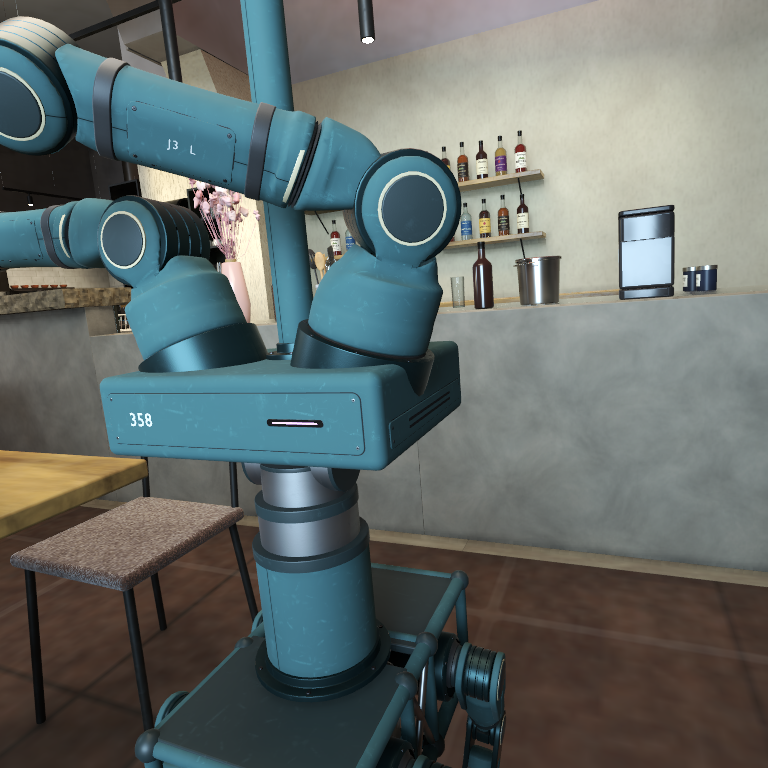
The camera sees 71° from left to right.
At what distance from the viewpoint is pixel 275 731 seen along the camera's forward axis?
647mm

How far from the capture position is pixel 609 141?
11.651 ft

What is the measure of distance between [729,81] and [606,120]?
697 mm

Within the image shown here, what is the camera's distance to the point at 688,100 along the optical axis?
131.61 inches

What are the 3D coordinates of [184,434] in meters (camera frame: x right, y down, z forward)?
(-0.228, 0.058, 0.611)

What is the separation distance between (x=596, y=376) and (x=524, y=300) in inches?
20.49

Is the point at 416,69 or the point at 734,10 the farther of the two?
the point at 416,69

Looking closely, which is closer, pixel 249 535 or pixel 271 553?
pixel 271 553

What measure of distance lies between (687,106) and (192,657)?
3.966 metres

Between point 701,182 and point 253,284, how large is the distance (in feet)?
10.334

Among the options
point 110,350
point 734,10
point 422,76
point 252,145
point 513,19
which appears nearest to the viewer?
point 252,145

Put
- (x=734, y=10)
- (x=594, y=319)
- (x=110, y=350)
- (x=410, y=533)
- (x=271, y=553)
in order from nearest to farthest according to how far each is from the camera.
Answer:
1. (x=271, y=553)
2. (x=594, y=319)
3. (x=410, y=533)
4. (x=110, y=350)
5. (x=734, y=10)

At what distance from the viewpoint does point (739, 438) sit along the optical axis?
1734 mm

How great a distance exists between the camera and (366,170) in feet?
1.734

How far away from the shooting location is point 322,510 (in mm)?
681

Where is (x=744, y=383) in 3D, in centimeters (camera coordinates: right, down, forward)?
(114.7, -0.2, 170.0)

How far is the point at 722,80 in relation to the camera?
3259 mm

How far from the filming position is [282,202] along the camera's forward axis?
21.43 inches

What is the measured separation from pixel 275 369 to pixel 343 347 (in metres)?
0.087

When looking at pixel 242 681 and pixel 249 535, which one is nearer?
pixel 242 681

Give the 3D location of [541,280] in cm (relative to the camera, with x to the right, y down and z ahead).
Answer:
(64.4, -42.3, 218.6)

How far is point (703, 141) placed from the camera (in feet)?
10.994

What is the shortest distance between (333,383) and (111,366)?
2.657 m
